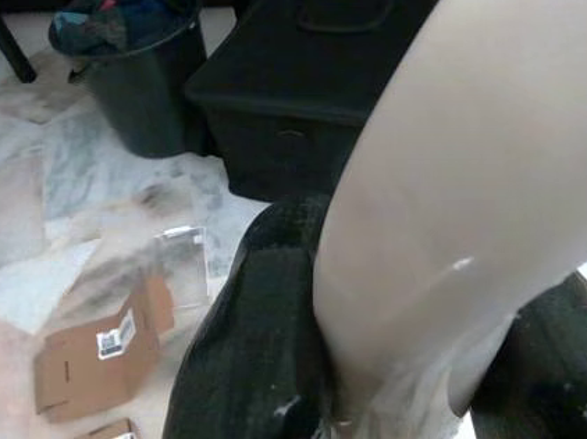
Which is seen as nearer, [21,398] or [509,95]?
[509,95]

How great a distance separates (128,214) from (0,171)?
0.363m

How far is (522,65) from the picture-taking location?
7.3cm

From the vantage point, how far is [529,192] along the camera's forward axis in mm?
77

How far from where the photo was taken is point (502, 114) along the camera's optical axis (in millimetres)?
76

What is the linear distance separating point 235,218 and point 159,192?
185 millimetres

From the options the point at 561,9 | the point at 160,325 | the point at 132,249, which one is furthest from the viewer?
the point at 132,249

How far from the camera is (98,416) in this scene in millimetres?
849

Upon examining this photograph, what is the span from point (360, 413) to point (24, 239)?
1.162 m

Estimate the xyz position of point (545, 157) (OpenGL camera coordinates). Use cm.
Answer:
(3.3, 0.8, -7.3)

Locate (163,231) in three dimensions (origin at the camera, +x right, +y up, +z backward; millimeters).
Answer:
(-243, -22, -1068)

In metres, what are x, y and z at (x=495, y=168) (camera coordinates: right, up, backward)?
(0.029, 0.007, -0.079)

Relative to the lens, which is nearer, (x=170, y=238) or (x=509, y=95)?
(x=509, y=95)

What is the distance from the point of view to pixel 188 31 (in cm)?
103.5

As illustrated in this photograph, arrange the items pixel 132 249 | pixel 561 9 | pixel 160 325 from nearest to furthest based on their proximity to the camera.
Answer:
pixel 561 9 → pixel 160 325 → pixel 132 249

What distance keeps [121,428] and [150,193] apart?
1.602ft

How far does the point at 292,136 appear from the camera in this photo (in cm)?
90.6

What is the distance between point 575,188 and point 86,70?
1084 millimetres

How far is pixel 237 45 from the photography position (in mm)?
1007

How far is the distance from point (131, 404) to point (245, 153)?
1.462 feet

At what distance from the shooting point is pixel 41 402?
0.873m

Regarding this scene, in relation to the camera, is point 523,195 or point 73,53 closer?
point 523,195

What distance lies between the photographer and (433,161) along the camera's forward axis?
3.42 inches
